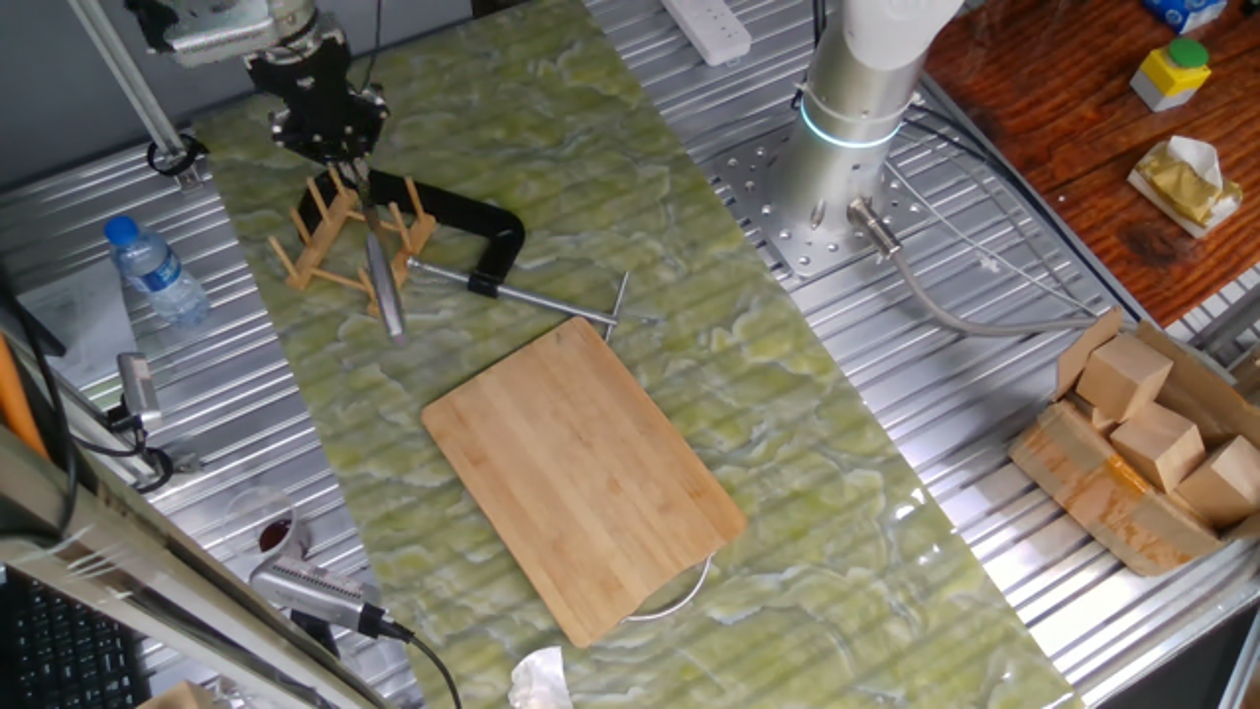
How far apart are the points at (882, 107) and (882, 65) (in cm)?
6.5
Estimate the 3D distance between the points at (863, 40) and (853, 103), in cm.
9.1
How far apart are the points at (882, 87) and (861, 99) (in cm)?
2.7
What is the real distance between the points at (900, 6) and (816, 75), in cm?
15.8
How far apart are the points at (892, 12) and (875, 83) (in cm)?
10.0
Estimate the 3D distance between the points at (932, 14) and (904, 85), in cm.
11.2
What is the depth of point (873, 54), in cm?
95.8
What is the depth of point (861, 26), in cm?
92.8
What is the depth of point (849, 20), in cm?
93.2
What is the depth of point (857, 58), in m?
0.971
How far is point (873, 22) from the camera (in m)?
0.919
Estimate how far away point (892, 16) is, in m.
0.908
